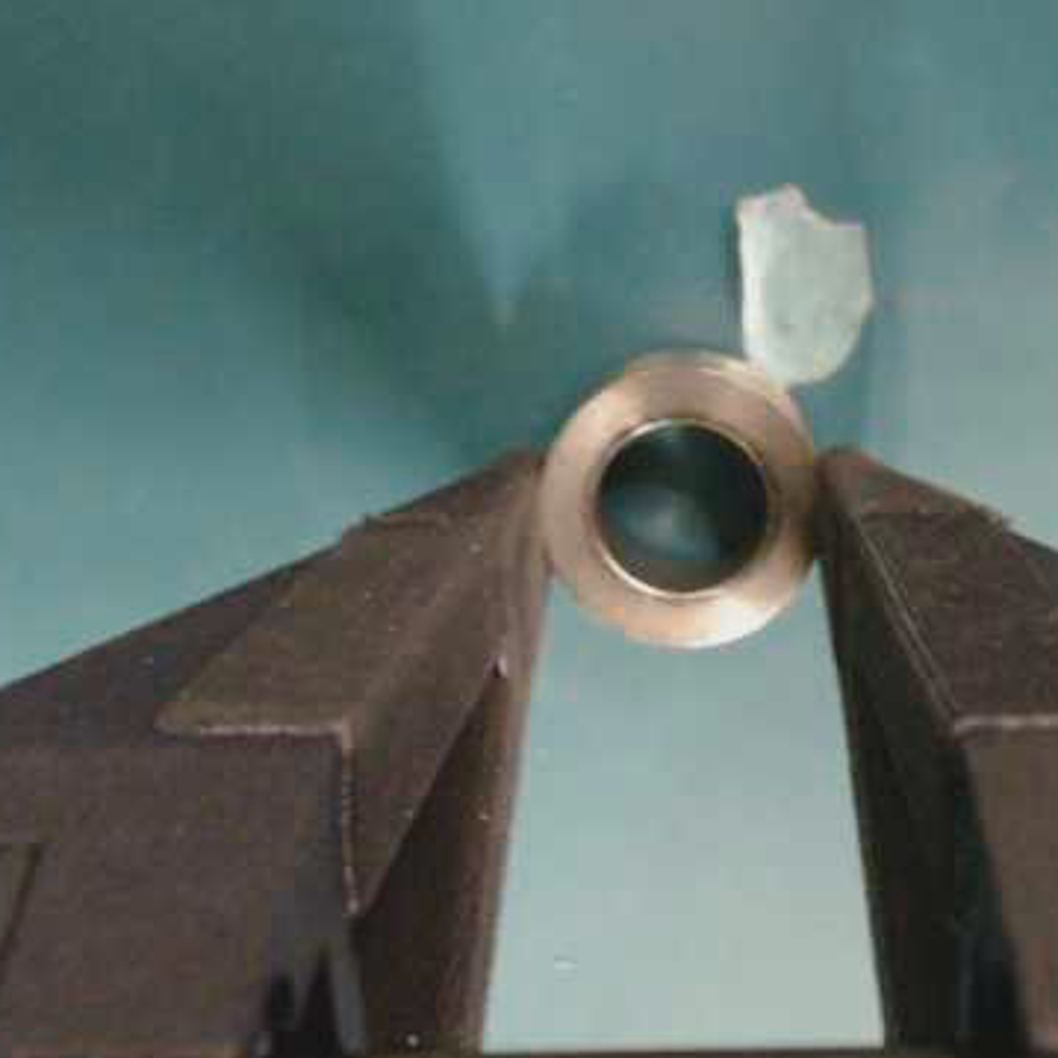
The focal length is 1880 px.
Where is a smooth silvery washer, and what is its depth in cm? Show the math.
Position in the image: (723, 396)
Endpoints: (677, 352), (677, 643)
Size in pixels = 643 - 352 = 291 px
True size ≈ 2.6 cm
Distance from the camera = focal length × true size / size in pixels = 1880 × 2.6 / 291 = 16.8 cm
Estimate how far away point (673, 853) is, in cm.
17.0
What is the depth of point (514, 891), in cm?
17.1
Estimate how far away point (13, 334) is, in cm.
16.1
